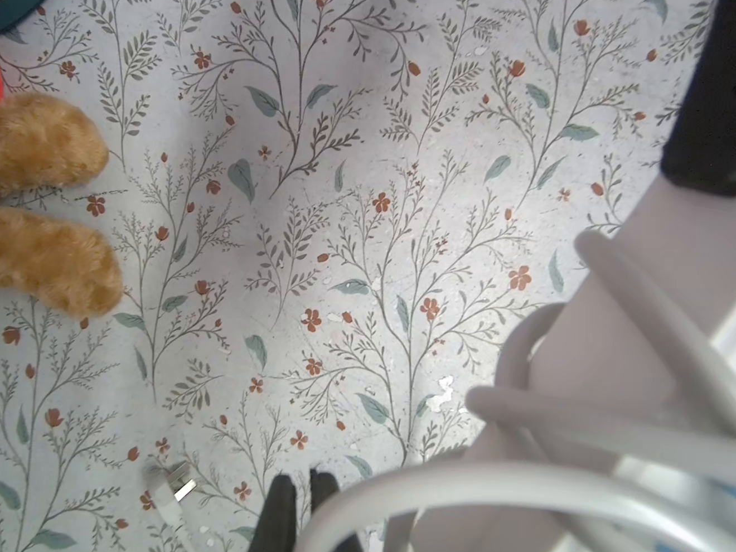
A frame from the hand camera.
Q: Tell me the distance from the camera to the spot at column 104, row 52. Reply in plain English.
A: Around 27.8 cm.
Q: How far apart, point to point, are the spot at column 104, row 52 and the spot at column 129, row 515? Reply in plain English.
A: Somewhere around 36.2 cm.
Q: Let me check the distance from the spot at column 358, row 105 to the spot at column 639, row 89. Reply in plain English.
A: I get 21.6 cm.
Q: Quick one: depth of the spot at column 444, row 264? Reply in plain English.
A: I'd say 31.1 cm.
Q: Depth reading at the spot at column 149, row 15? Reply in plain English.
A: The depth is 28.2 cm.
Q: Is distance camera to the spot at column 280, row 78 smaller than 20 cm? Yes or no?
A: No
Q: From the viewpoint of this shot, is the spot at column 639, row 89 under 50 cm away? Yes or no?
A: Yes
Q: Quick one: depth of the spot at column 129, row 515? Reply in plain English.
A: The camera is 29.0 cm from the spot at column 129, row 515.
